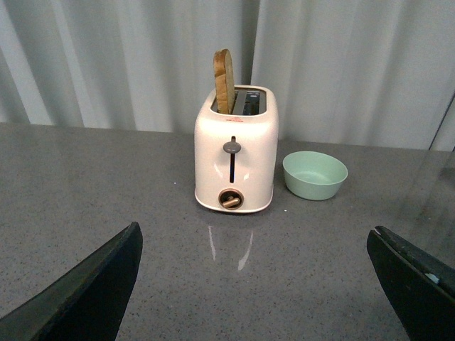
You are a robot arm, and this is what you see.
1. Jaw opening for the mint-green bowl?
About 11.3 centimetres
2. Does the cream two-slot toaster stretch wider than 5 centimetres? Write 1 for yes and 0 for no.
1
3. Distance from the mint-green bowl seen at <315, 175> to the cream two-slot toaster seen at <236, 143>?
About 26.3 centimetres
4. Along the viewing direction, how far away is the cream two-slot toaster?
About 38.6 centimetres
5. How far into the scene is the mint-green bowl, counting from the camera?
About 58.3 centimetres
